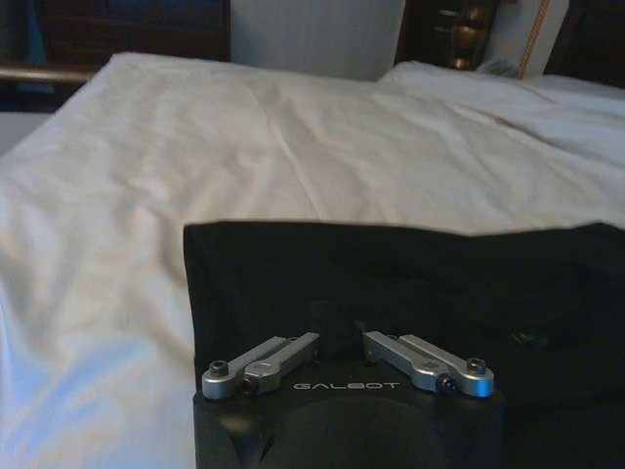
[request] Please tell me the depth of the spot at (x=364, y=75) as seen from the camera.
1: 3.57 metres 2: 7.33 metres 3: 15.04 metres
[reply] 1
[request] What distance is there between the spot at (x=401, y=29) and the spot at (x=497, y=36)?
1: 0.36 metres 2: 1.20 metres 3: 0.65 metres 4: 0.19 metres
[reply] 2
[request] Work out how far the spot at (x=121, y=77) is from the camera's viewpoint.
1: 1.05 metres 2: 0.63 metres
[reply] 1
